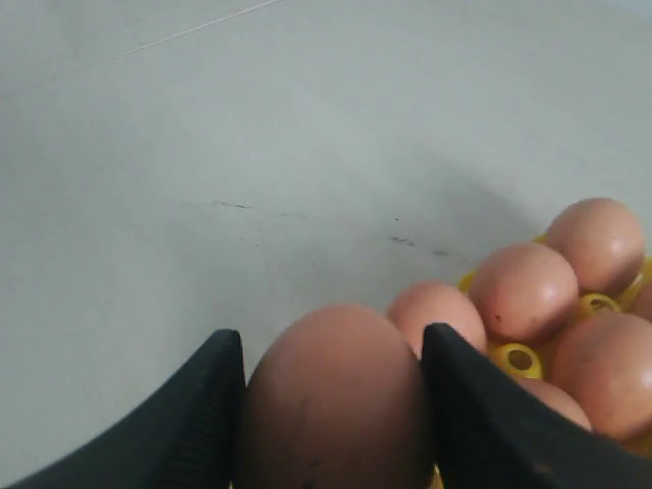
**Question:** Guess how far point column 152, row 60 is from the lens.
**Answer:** 49.7 centimeters

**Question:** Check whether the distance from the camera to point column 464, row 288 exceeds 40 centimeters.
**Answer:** no

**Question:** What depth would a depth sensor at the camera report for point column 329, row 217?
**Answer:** 33.7 centimeters

